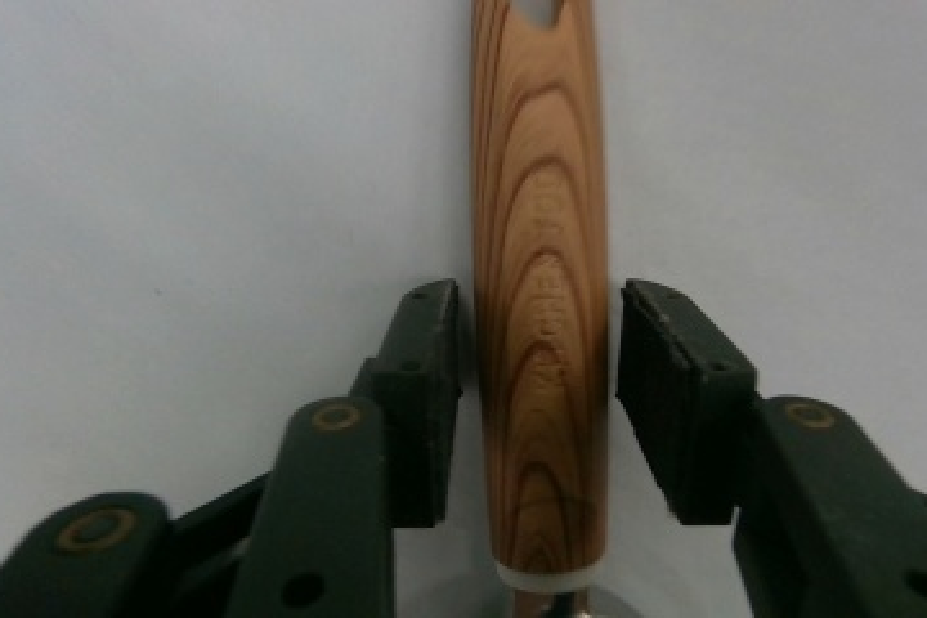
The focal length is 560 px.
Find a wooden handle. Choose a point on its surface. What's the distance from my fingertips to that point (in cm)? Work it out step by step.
Where the fingertips would meet: pixel (553, 341), depth ≈ 11.2 cm
Wooden handle: pixel (539, 258), depth ≈ 8.0 cm
Ahead = object depth - fingertip depth = 8.0 - 11.2 = -3.2 cm
Right of the fingertips ≈ -0.4 cm
Down from the fingertips ≈ -1.4 cm
Distance = √(ahead² + right² + down²) = √((-3.2)² + (-0.4)² + (-1.4)²) = 3.5 cm
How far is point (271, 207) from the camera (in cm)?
10.4
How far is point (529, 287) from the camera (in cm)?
8.1
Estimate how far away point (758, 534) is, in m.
0.067
